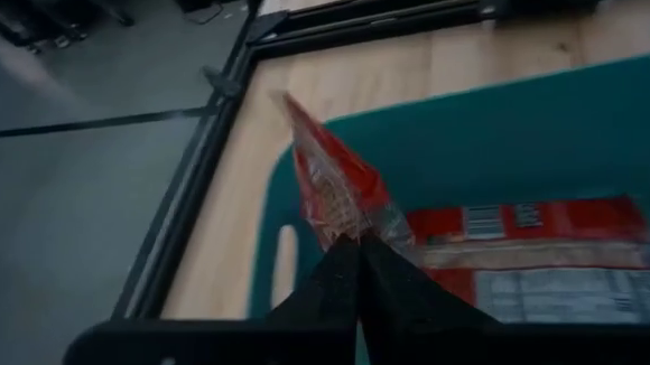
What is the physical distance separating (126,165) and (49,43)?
2547 millimetres

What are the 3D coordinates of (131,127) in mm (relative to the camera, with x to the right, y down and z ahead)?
(-1178, -337, 2218)

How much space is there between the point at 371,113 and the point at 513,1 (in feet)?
0.86

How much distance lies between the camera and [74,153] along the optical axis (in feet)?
7.46

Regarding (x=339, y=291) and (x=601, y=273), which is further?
(x=601, y=273)

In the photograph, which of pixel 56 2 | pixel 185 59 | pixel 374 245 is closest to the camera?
pixel 374 245

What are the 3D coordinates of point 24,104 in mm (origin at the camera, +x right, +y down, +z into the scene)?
(-2511, -648, 3036)

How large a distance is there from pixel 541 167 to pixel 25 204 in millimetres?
2723

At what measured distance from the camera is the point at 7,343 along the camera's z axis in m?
1.58

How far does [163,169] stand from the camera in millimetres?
1890

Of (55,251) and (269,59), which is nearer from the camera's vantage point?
(269,59)

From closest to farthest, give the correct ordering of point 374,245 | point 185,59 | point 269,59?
point 374,245 < point 269,59 < point 185,59

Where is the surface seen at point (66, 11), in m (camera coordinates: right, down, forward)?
(-2.328, -1.538, 3.294)

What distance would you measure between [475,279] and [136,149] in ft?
7.11

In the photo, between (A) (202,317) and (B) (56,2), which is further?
(B) (56,2)

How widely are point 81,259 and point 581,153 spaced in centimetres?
204.3

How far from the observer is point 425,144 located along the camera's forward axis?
26.1 centimetres

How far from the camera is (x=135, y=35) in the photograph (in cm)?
305.3

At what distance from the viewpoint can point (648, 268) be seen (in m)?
0.23

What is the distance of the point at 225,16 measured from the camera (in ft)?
8.86

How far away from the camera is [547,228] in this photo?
0.26 meters

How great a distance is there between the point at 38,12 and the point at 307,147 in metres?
4.44

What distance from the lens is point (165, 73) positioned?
2.53m
